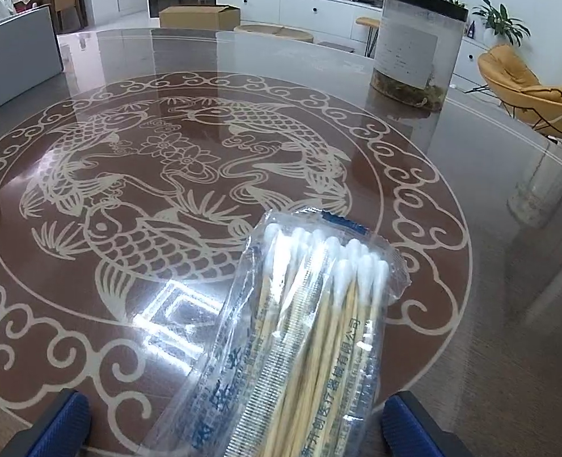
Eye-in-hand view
[request] From where this photo was taken, how far away is the surface at 287,174, in cm? Tell me briefly.
[reply] Maybe 20.6 cm.
[request] Distance of the surface at 87,110 from the lens, in cm? Tell me briefly.
[reply] Around 26.6 cm.
[request] Tell me: the surface at 200,113 or the surface at 37,405, which is nearer the camera? Answer in a sentence.
[reply] The surface at 37,405 is in front.
[request] Would you say the surface at 209,162 or the surface at 360,370 is farther from the camera? Answer in a sentence.
[reply] The farther one is the surface at 209,162.
[request] please estimate depth for the surface at 207,244
Use cm. Answer in a sentence.
[reply] I'd say 15.9 cm.
